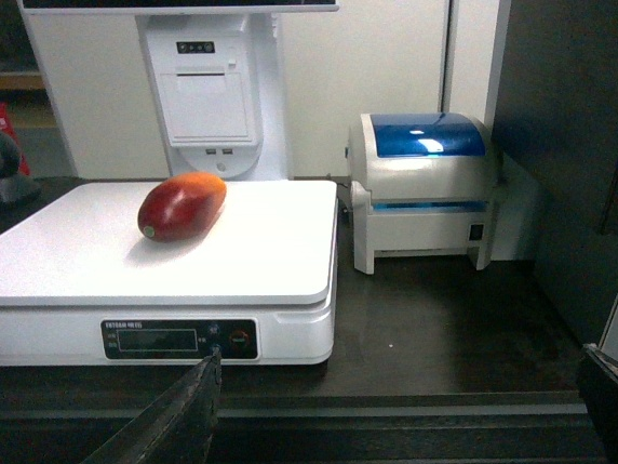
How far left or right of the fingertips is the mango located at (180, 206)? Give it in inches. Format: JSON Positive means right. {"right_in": -6.9}
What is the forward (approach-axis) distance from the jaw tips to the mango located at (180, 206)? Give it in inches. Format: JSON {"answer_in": 11.9}
